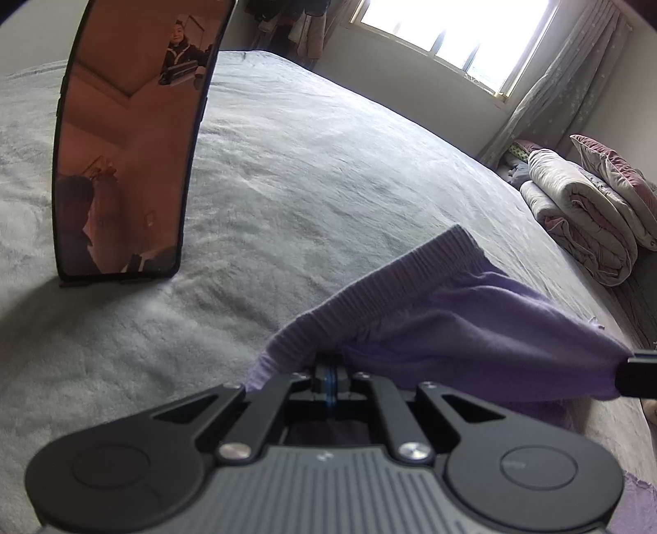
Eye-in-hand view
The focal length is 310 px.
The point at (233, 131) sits 33 centimeters from the camera.
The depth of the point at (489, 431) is 6 centimeters.
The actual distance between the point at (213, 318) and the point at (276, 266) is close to 6 centimeters.
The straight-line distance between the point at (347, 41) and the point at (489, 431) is 266 centimeters.
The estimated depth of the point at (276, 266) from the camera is 19 centimeters.
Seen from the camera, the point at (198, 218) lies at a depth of 20 centimeters.
